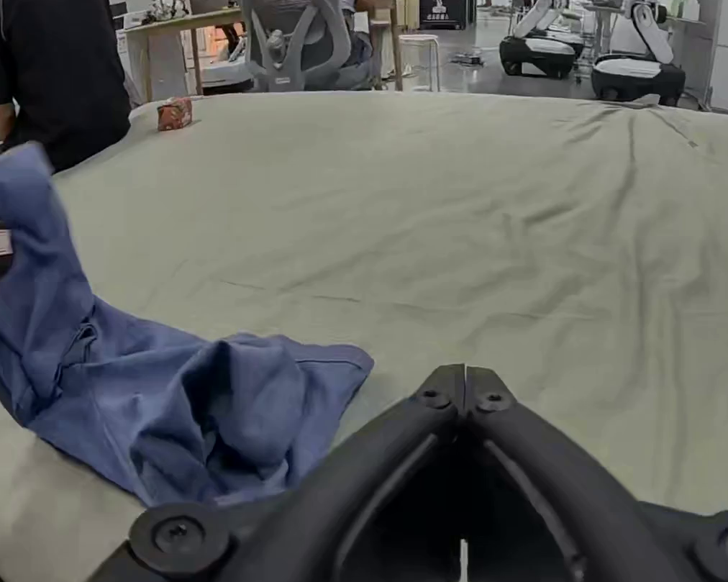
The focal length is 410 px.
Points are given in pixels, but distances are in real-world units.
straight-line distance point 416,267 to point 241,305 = 17.4 centimetres
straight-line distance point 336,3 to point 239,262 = 105.3 centimetres
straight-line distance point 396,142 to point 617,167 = 37.9 centimetres
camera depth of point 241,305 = 38.8 centimetres
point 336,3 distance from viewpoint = 106.8 centimetres
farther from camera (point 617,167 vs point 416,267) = point 617,167
